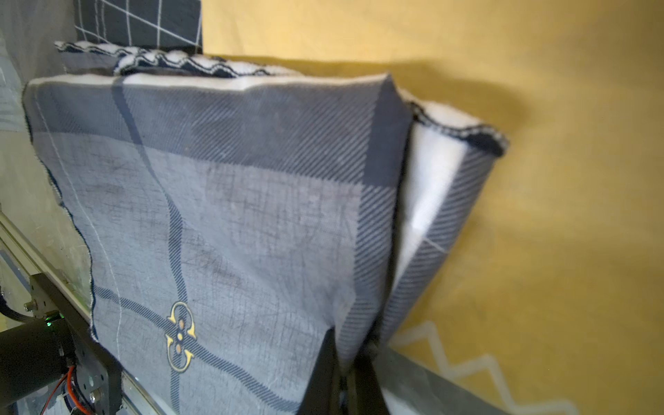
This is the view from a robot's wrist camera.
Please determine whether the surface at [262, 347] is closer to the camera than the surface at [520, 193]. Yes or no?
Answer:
no
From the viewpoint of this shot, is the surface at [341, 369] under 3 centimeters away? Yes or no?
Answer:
no
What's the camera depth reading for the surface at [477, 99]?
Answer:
6 centimeters
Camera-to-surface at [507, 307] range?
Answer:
7 centimeters
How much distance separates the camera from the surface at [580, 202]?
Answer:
6 centimeters
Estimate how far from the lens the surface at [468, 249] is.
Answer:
7 centimeters
